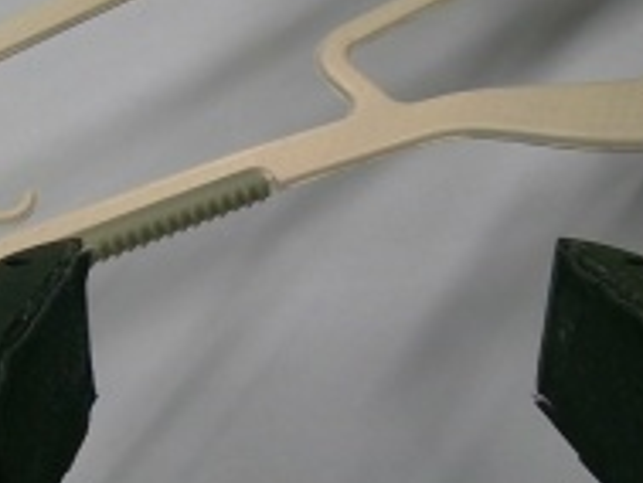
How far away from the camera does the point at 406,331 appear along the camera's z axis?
18.8 cm

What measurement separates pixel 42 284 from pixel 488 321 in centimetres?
12.6

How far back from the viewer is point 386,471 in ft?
0.546

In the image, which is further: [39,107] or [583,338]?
[39,107]

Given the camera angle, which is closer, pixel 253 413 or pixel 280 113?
pixel 253 413

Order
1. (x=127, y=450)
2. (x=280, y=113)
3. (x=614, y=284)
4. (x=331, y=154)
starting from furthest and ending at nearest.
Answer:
(x=280, y=113) → (x=127, y=450) → (x=331, y=154) → (x=614, y=284)

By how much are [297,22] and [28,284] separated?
0.199 metres

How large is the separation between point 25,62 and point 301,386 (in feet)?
0.560

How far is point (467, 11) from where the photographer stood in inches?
10.36

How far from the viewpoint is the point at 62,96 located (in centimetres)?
25.7

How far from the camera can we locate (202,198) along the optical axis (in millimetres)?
139

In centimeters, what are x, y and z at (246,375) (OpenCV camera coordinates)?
(-1.9, 3.4, 18.4)

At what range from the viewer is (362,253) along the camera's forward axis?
204 mm

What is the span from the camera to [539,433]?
0.555ft

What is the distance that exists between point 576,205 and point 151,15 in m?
0.169

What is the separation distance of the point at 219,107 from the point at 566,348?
16.9cm

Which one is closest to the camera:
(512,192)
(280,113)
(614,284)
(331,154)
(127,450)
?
(614,284)

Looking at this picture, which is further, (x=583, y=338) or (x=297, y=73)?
(x=297, y=73)

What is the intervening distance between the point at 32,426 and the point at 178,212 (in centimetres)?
6.5

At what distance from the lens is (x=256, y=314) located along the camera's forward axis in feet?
0.639

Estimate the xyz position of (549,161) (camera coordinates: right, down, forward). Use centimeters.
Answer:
(6.5, -2.3, 21.9)

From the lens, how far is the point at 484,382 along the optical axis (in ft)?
0.584

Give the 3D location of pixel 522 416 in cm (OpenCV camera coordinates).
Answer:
(4.6, 4.1, 17.2)
